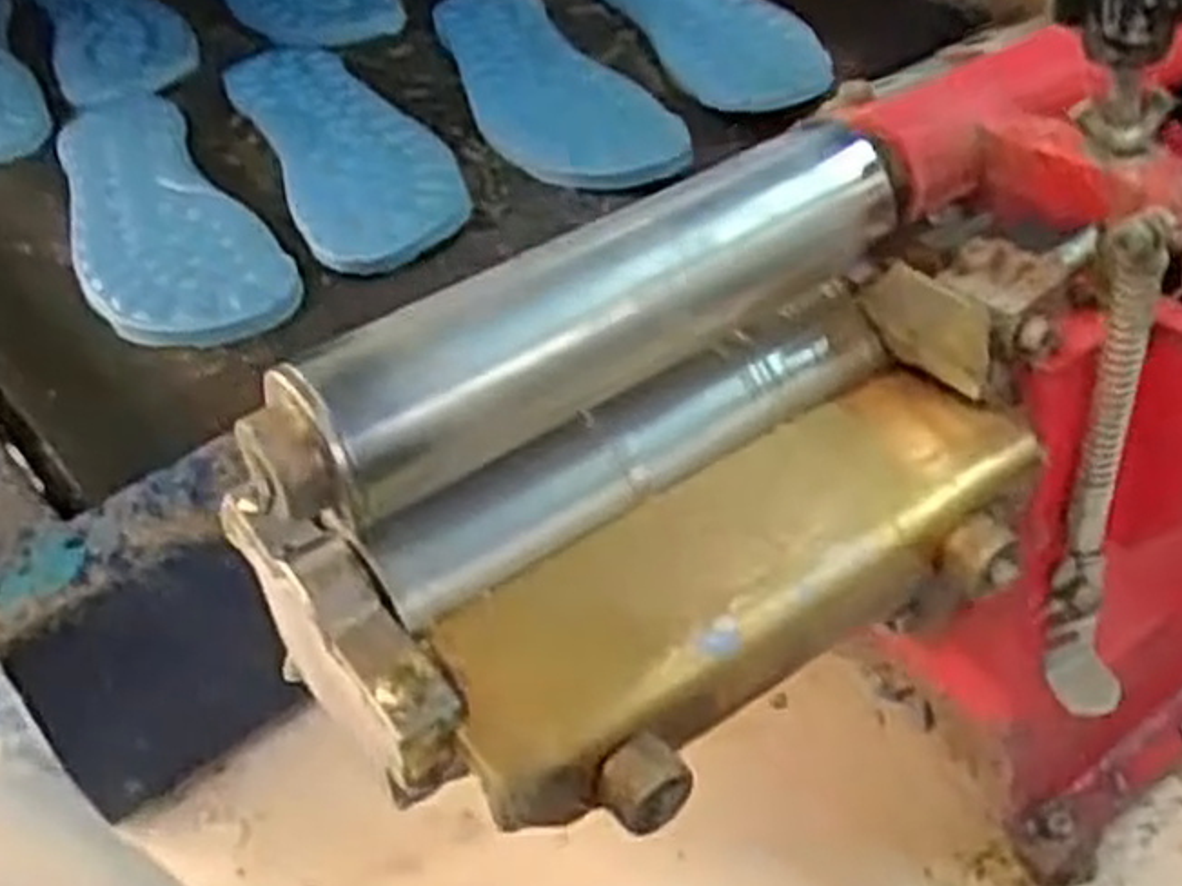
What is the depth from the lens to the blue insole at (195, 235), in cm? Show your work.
Opposite edges: (74, 112), (249, 339)
Physical size across the line of sight: about 14.0 cm
Size in the image = sqrt((249 - 74)^2 + (339 - 112)^2) = 287 px
Focal length: about 1370 px
Distance from the camera = focal length * physical size / size in the image = 1370 * 14.0 / 287 = 66.8 cm
